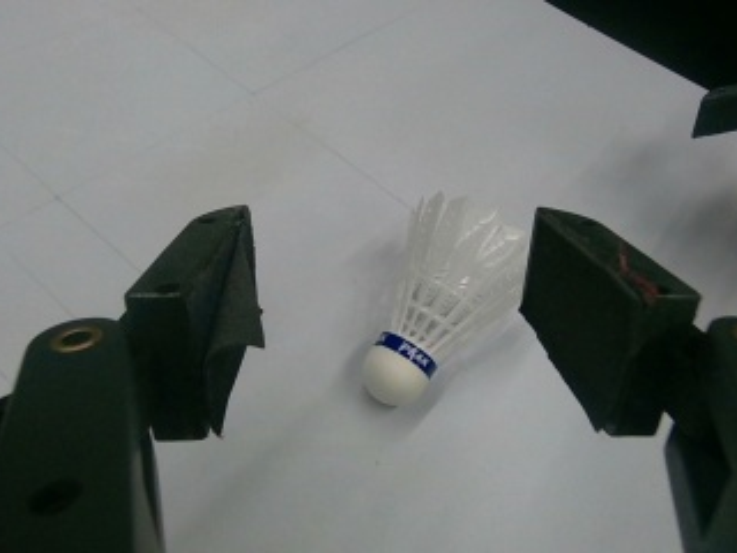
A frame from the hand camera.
The maximum extent of the shuttlecock at (447,291) is roughly 0.075 m.
The width of the shuttlecock at (447,291) is 0.043 m.
From the lens, the shuttlecock at (447,291) is about 0.189 m away.
